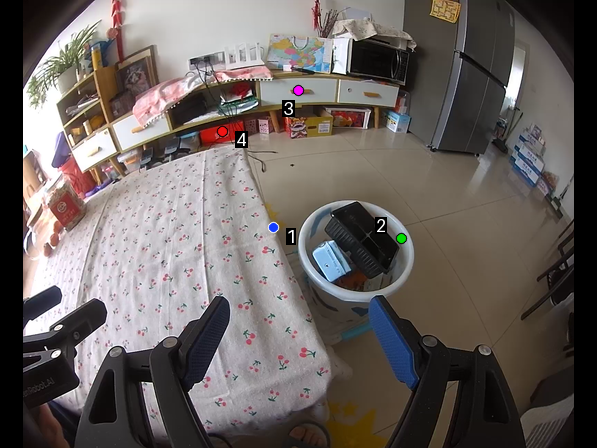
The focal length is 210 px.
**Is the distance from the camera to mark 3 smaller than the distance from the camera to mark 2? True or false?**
False

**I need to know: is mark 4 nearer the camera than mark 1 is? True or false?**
False

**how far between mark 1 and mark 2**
Around 21.5 centimetres

